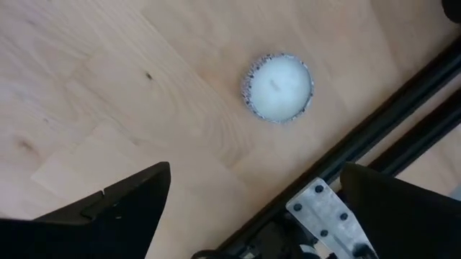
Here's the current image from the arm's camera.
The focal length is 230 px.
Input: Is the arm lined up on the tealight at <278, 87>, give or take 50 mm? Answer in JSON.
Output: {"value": true}
